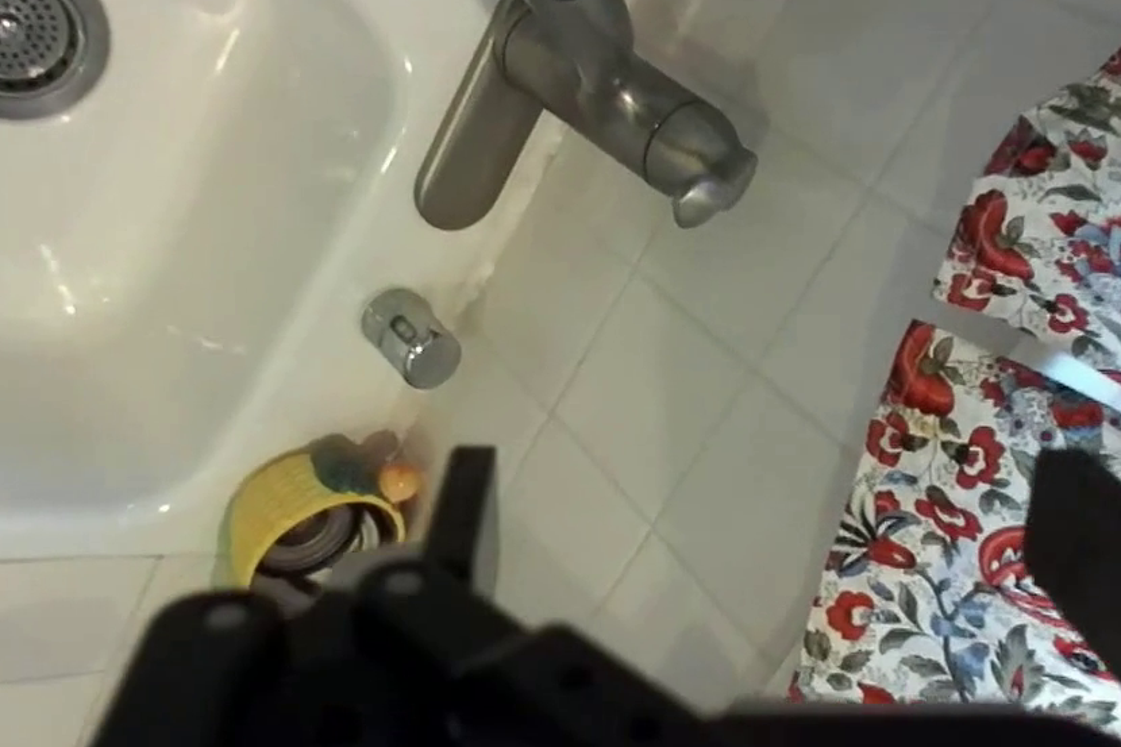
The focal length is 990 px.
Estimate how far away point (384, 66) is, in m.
0.594
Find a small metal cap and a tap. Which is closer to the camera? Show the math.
Small metal cap: at (415, 339), depth: about 62.6 cm
Tap: at (594, 100), depth: about 51.1 cm
Compare the depths: 51.1 < 62.6
Closer to the camera: tap
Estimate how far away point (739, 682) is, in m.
0.528
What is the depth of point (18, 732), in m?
0.703
